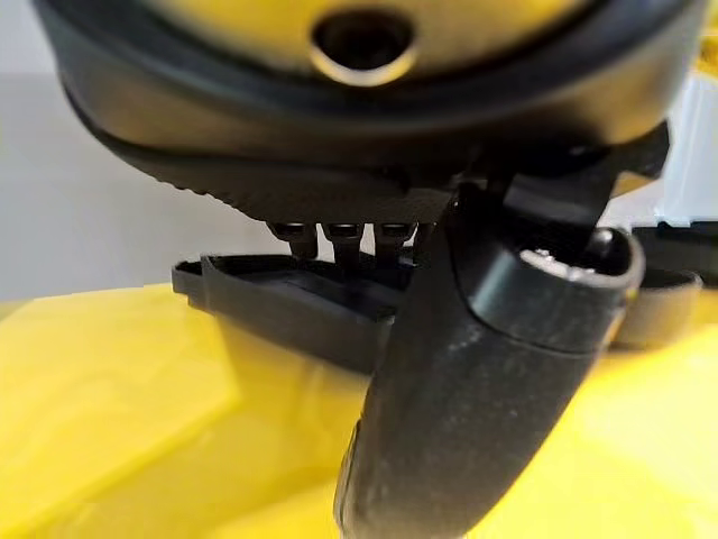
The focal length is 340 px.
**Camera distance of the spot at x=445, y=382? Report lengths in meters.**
0.064m.

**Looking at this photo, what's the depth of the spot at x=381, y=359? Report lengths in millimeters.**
79mm.

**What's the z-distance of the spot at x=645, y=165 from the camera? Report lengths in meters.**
0.055m.

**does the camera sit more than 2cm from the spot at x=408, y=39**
Yes.

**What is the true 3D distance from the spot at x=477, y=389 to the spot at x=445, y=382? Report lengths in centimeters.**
0.6cm.

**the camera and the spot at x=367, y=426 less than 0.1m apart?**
Yes.

